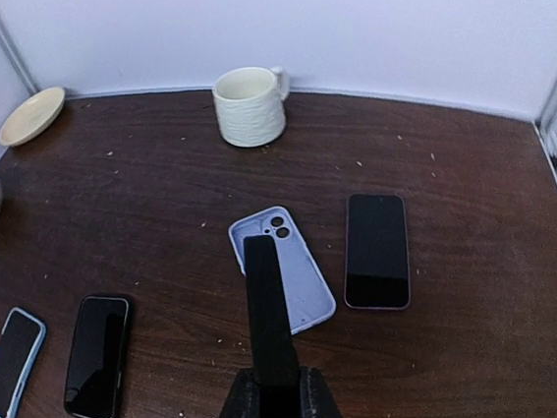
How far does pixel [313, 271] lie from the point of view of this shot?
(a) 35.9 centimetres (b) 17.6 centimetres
(a)
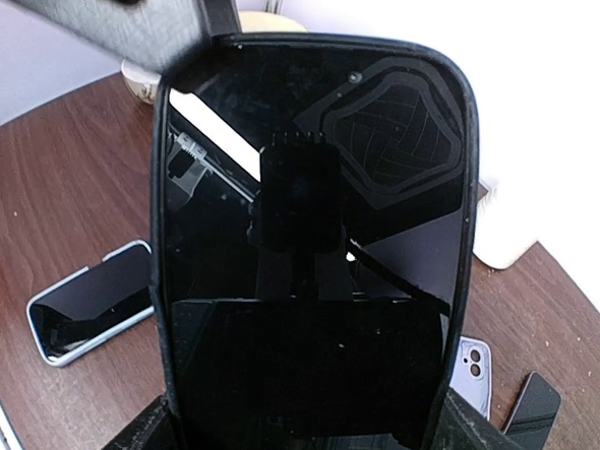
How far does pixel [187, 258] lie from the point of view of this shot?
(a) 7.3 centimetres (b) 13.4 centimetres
(a)
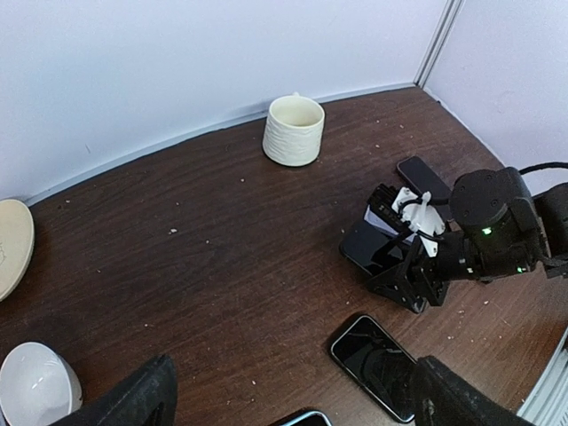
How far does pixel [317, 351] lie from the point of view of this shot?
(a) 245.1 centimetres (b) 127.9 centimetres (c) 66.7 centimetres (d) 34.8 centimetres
(d)
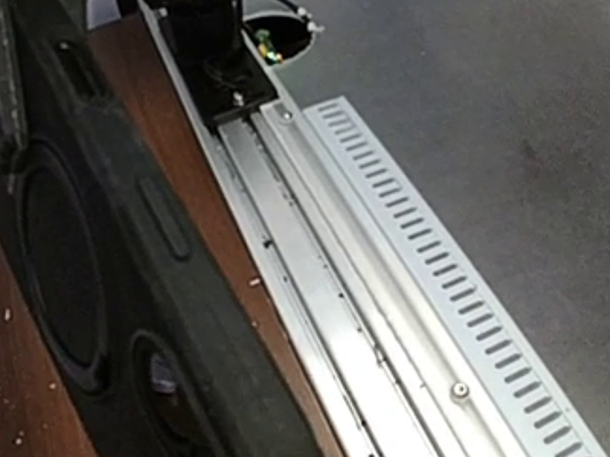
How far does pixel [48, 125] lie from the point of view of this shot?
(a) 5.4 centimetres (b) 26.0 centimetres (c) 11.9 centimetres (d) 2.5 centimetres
(c)
